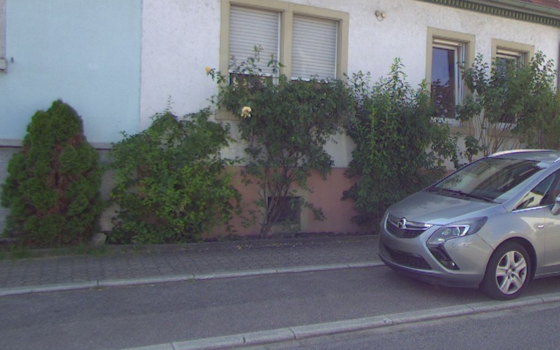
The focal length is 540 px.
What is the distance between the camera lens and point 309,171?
9.46 m

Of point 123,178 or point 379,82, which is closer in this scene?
point 123,178

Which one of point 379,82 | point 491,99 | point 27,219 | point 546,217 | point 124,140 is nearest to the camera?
point 546,217

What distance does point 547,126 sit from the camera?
989 centimetres

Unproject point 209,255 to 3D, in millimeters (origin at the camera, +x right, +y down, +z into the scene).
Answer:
(-896, 1007, 7262)

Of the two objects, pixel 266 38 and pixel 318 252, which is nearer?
pixel 318 252

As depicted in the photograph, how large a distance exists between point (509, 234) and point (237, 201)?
14.9 ft

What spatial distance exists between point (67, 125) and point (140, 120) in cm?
120

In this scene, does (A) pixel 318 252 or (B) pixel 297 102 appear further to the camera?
(B) pixel 297 102

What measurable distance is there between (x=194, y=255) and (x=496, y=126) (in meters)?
6.95

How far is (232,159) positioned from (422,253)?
4.13 meters

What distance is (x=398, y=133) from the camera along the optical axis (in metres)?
9.00

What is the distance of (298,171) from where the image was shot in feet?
28.8

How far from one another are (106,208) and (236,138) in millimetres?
2189

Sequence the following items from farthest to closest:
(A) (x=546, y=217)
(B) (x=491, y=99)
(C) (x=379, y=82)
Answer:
(C) (x=379, y=82), (B) (x=491, y=99), (A) (x=546, y=217)

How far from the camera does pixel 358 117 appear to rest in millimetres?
9554

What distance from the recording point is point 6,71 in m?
7.93

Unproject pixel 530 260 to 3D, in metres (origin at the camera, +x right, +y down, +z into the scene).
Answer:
(2.88, 0.95, 5.89)

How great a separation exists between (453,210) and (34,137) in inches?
208

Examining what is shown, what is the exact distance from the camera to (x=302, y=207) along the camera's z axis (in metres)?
9.43

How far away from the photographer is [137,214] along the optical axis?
8.42 meters

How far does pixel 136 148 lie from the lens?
26.3 feet

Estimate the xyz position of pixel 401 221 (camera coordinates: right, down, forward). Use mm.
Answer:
(1404, 520, 6120)
